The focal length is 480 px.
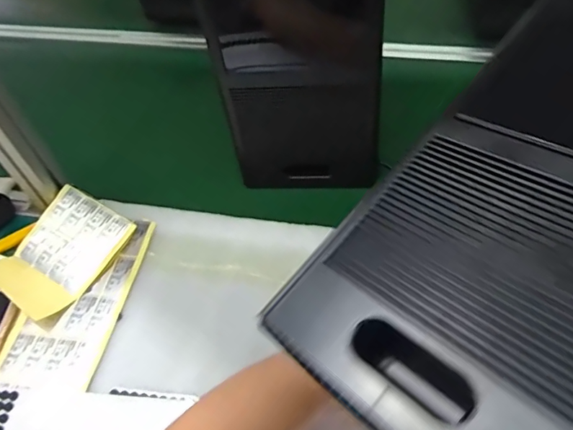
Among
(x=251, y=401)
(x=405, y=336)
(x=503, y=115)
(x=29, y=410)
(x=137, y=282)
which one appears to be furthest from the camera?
(x=137, y=282)

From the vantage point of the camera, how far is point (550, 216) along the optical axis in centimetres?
26.0

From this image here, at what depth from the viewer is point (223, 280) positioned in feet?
1.945

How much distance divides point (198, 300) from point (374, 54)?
35.4 cm

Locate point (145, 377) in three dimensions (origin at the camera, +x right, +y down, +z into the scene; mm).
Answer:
(-155, 179, 534)

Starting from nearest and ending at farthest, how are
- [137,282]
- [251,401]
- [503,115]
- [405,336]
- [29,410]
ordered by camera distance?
[405,336], [503,115], [251,401], [29,410], [137,282]

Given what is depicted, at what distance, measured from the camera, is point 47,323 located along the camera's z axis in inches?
22.78

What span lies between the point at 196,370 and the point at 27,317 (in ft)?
0.715

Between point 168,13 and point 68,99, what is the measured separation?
301 mm

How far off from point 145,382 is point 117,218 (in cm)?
21.7

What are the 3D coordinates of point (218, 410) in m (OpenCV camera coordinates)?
(-0.056, 0.162, 0.399)

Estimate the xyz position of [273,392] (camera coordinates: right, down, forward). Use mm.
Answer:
(-11, 150, 404)

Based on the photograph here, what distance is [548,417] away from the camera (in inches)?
8.28

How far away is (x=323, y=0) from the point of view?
52.0 centimetres

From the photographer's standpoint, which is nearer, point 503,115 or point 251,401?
point 503,115

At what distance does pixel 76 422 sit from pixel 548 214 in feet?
1.583

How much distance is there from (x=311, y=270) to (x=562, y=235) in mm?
144

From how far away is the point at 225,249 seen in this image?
1.996 feet

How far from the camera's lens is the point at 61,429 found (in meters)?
0.497

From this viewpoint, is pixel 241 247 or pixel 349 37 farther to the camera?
pixel 241 247

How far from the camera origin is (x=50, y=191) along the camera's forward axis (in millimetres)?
676

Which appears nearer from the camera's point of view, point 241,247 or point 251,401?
point 251,401

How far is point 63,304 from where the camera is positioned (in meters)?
0.587
